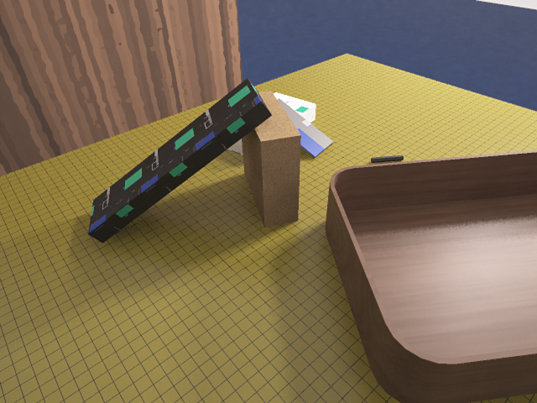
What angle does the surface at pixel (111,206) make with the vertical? about 58 degrees
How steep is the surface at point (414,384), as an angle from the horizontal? about 90 degrees
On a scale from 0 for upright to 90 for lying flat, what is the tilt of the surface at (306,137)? about 67 degrees
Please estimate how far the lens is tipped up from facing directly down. about 50 degrees
